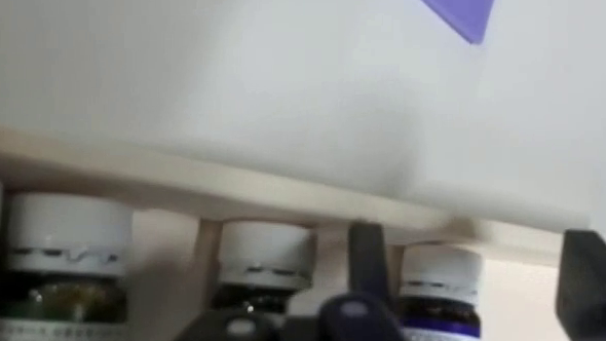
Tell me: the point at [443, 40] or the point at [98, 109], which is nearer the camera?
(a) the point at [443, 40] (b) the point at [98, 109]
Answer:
b
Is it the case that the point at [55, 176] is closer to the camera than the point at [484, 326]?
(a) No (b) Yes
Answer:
b
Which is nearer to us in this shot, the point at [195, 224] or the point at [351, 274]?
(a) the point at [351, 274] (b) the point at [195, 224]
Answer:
a
